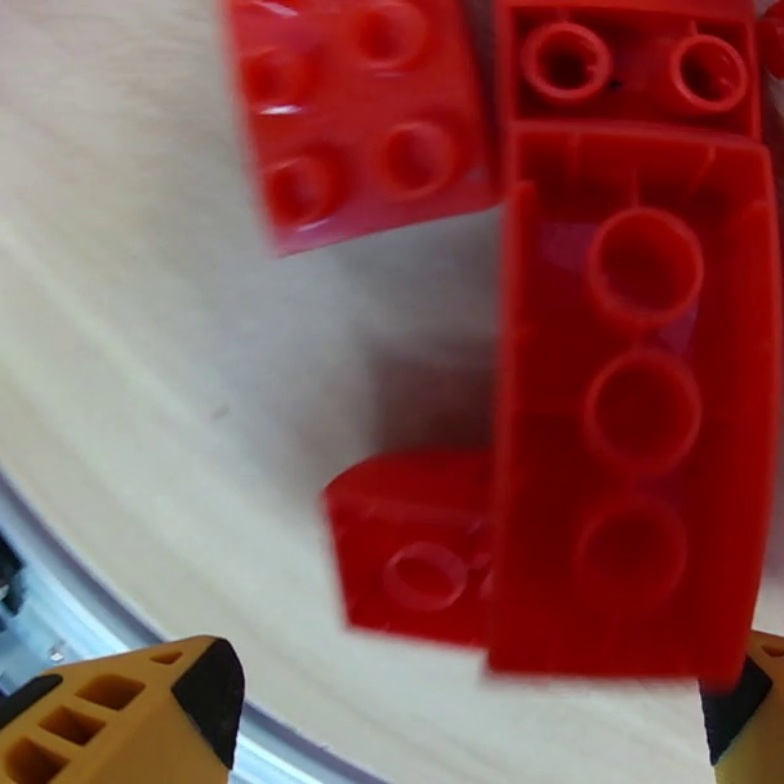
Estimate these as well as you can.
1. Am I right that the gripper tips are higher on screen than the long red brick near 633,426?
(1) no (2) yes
1
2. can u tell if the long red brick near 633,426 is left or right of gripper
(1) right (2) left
1
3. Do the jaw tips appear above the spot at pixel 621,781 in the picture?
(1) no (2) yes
2
